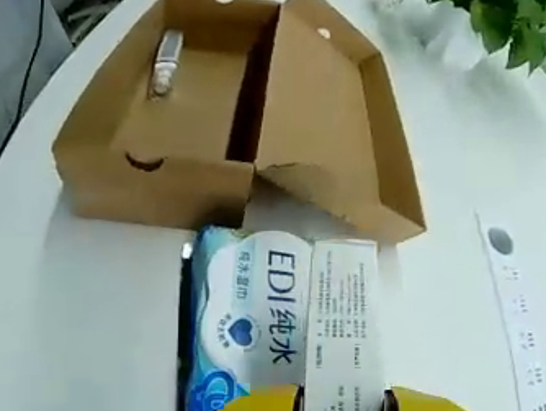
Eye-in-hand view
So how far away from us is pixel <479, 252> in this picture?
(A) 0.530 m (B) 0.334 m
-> (B)
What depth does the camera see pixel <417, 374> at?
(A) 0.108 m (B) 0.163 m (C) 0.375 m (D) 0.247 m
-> (D)
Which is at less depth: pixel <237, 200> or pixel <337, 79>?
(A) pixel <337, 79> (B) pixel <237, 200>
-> (B)
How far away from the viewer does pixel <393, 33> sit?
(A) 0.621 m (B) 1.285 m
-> (A)
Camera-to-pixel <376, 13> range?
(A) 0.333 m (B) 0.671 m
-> (B)
